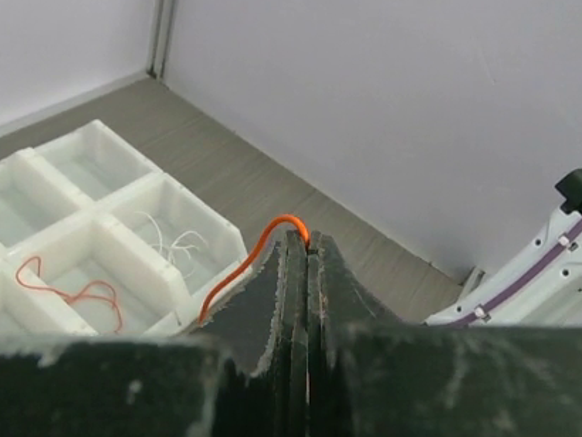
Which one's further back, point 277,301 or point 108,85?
point 108,85
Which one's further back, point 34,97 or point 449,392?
point 34,97
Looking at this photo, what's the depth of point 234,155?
38.9 inches
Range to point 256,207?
35.8 inches
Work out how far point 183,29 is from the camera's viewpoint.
41.0 inches
